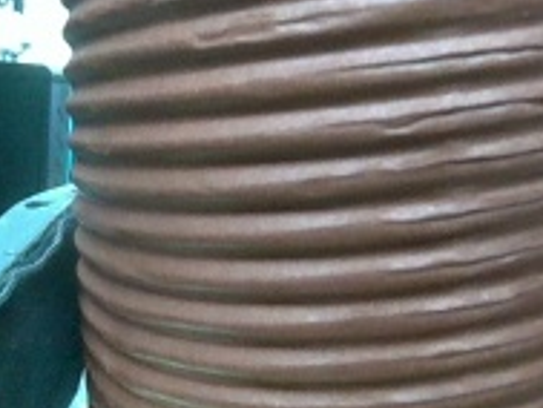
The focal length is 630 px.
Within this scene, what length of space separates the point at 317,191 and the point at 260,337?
0.051 feet

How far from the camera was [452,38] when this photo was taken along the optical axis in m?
0.053

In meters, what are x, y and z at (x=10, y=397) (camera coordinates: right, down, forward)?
(-0.029, 0.021, 0.071)

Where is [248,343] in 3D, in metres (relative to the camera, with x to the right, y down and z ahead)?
(-0.002, 0.013, 0.061)

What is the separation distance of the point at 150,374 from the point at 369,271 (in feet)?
0.086

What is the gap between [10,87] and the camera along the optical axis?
123.1cm

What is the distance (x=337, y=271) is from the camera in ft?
0.189

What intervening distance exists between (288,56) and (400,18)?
0.40 inches

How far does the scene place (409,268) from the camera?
57 mm

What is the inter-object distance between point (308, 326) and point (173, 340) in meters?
0.014

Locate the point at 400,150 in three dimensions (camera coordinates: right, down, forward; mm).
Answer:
(11, -5, 55)

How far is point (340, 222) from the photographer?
56 mm

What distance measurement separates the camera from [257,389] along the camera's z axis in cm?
6.2

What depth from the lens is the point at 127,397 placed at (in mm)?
70

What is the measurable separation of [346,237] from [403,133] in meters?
0.011

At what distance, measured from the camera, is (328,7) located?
0.053 meters

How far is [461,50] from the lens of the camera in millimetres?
53
